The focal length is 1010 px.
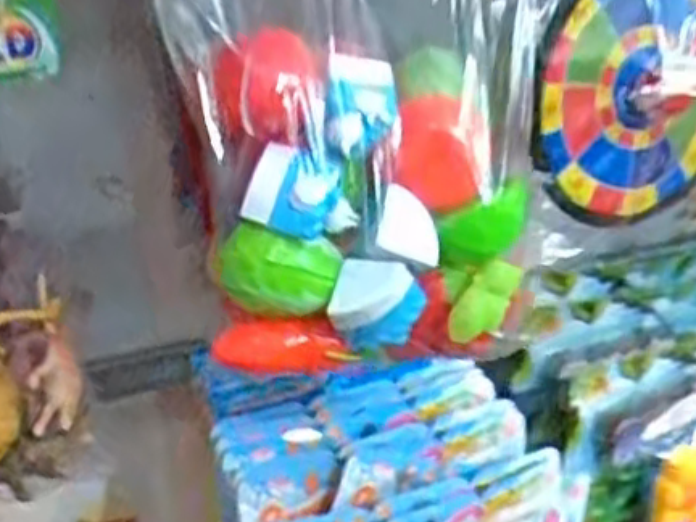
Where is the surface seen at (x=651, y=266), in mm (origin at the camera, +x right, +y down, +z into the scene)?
(278, 5, 926)

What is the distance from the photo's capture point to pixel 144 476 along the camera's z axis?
2.942 ft

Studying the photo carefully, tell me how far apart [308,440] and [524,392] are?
0.26m

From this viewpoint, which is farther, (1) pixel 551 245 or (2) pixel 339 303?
(1) pixel 551 245

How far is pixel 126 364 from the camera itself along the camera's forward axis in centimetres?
83.1

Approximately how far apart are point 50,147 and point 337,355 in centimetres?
33.6

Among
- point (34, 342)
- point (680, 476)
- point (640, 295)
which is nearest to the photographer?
point (34, 342)

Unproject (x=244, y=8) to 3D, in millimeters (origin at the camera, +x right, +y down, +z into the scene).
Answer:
(-55, -134, 534)

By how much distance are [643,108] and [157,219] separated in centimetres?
40.1

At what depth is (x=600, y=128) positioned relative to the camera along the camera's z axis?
589 millimetres

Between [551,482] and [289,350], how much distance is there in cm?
25.8

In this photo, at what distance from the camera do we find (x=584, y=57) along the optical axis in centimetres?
57.6

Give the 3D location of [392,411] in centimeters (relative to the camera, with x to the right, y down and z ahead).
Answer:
(3.3, 11.2, 75.5)

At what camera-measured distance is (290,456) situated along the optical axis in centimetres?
70.7

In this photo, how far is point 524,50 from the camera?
553 millimetres

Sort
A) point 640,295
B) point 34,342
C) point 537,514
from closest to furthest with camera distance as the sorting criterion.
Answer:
point 34,342 < point 537,514 < point 640,295

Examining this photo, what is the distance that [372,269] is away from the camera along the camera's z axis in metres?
0.52

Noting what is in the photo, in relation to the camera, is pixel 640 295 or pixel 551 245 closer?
pixel 551 245

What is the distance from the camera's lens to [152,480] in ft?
2.96

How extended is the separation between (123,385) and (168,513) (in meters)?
0.15

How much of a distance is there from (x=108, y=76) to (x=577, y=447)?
47.0 centimetres

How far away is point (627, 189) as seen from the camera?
622mm

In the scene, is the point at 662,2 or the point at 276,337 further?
the point at 662,2
